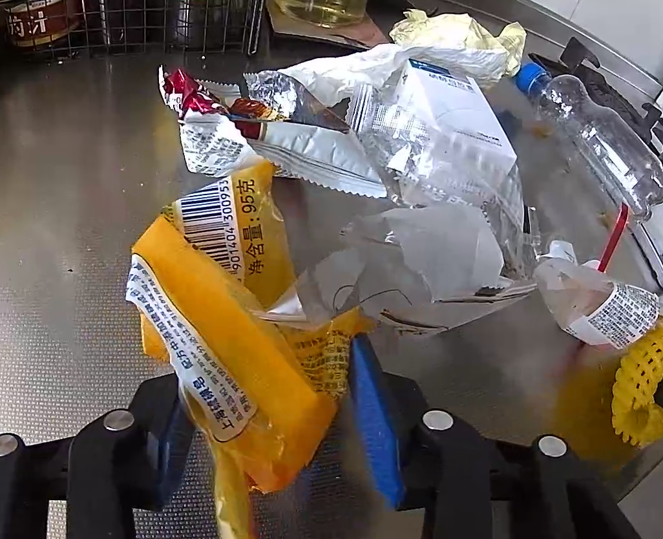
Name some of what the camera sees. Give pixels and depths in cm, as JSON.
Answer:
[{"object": "orange snack wrapper", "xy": [228, 321], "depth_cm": 9.5}]

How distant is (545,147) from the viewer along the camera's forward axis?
27.6 centimetres

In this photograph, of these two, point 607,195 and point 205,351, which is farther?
point 607,195

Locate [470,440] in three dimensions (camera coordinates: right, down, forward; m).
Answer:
(0.029, 0.035, 0.073)

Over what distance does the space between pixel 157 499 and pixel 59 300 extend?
0.090m

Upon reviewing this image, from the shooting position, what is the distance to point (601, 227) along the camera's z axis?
0.239 meters

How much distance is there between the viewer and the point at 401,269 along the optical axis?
11.1 cm

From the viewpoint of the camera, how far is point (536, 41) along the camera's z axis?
0.494 metres

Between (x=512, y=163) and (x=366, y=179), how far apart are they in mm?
75

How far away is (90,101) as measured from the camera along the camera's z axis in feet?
0.566

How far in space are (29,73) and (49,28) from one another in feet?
0.105

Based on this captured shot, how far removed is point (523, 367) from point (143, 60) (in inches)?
10.58

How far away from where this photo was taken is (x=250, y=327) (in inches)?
3.75

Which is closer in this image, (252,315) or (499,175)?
(252,315)

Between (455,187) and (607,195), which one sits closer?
(455,187)

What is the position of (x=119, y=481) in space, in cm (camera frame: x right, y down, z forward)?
(-3.7, 3.9, 5.7)

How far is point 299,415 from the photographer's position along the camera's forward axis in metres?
0.091

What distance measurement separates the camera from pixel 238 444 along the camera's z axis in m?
0.087
